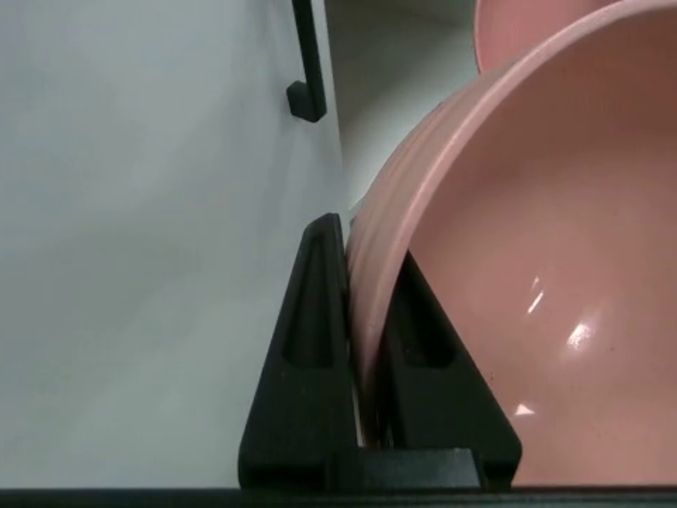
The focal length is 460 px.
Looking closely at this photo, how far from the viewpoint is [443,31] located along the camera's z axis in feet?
2.08

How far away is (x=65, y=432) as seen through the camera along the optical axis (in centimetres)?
23.6

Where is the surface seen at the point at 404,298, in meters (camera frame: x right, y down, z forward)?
(0.013, 0.009, 0.093)

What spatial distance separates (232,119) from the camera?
227mm

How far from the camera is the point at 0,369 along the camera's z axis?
18.9 centimetres

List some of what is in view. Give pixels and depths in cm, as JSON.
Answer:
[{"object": "bowl", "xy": [562, 282], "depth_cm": 17.1}]

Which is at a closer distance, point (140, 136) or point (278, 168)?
point (140, 136)

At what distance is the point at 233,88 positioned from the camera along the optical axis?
8.59 inches

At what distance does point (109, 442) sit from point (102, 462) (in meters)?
0.02

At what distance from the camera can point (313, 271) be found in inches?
3.79

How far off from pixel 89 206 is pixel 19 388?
9.1cm

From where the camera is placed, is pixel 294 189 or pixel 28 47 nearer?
pixel 28 47

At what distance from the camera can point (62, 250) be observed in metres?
0.19

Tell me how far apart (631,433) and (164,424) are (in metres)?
0.26

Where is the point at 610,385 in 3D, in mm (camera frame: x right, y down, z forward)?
(99, 48, 170)

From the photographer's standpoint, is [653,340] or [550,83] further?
[653,340]

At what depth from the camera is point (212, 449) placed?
0.37m

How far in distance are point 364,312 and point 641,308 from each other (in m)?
0.13
